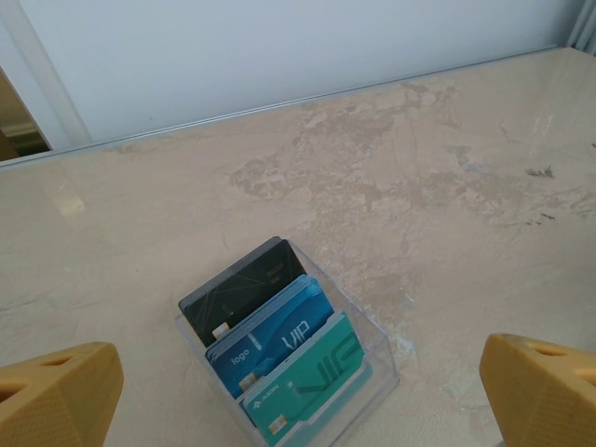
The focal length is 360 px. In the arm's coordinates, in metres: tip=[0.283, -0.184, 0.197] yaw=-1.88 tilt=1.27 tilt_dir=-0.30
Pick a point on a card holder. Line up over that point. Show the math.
Card holder: pixel (328, 424)
Spot straight below the gripper: below the image
Offset right in the image ≈ 0.014 m
Offset up in the image ≈ 0.038 m
Image right, in the arm's axes = (cos(yaw), sin(yaw)) = (cos(-1.88), sin(-1.88)) = (-0.304, -0.953)
Image up, in the arm's axes = (-sin(yaw), cos(yaw)) = (0.953, -0.304)
Move = offset right · image right + offset up · image up = 0.014 · (-0.304, -0.953) + 0.038 · (0.953, -0.304) = (0.032, -0.025) m
New position = tip + move = (0.283, -0.184) + (0.032, -0.025) = (0.315, -0.209) m
Distance to move = √(0.032² + (-0.025)²) = 0.041 m
Already lined up (within 0.02 m)? 0.041 ≥ 0.02, so no
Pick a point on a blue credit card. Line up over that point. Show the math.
Blue credit card: pixel (259, 344)
Spot straight below the gripper: below the image
Offset right in the image ≈ -0.029 m
Offset up in the image ≈ 0.071 m
Image right, in the arm's axes = (cos(yaw), sin(yaw)) = (cos(-1.88), sin(-1.88)) = (-0.304, -0.953)
Image up, in the arm's axes = (-sin(yaw), cos(yaw)) = (0.953, -0.304)
Move = offset right · image right + offset up · image up = -0.029 · (-0.304, -0.953) + 0.071 · (0.953, -0.304) = (0.076, 0.006) m
New position = tip + move = (0.283, -0.184) + (0.076, 0.006) = (0.359, -0.178) m
Distance to move = √(0.076² + 0.006²) = 0.076 m
Already lined up (within 0.02 m)? 0.076 ≥ 0.02, so no
